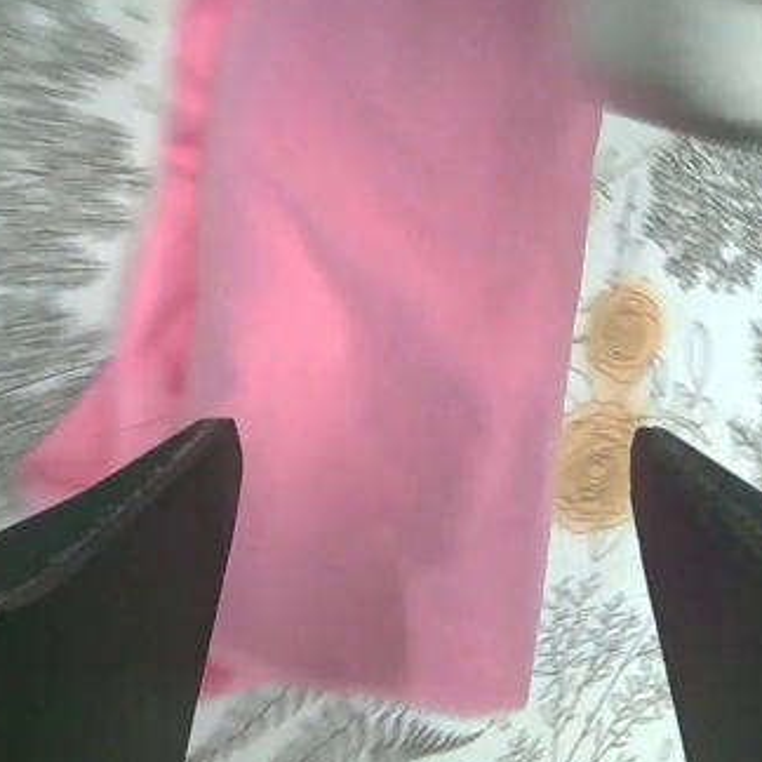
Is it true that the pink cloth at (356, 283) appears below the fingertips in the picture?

no

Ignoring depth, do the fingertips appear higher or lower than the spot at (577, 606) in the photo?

higher

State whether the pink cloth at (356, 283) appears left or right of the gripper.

left

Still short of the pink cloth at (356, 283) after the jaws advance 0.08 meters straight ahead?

no

